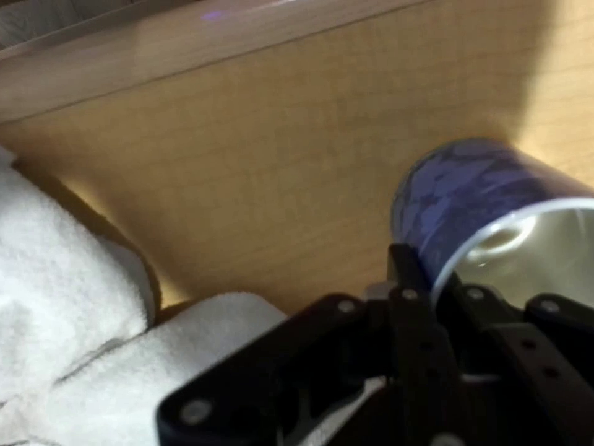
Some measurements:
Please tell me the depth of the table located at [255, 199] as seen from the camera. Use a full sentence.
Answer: The z-distance from the camera to the table located at [255, 199] is 22.2 cm.
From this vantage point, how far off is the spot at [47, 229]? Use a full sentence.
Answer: In this image, the depth of the spot at [47, 229] is roughly 19.6 cm.
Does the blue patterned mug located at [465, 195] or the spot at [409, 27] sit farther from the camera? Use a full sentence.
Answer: Of the blue patterned mug located at [465, 195] and the spot at [409, 27], the more distant from the viewpoint is the spot at [409, 27].
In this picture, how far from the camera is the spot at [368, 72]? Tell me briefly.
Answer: The depth at the spot at [368, 72] is 19.9 cm.
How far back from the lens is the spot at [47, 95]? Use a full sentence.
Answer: The picture puts the spot at [47, 95] at a depth of 20.6 cm.
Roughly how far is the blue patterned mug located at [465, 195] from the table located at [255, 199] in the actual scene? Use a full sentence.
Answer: The blue patterned mug located at [465, 195] and the table located at [255, 199] are 10.6 cm apart.
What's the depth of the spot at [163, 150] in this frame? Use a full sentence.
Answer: In this image, the depth of the spot at [163, 150] is roughly 21.4 cm.
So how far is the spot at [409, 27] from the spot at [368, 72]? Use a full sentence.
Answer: Measured in 3D, the distance from the spot at [409, 27] to the spot at [368, 72] is 2.5 cm.
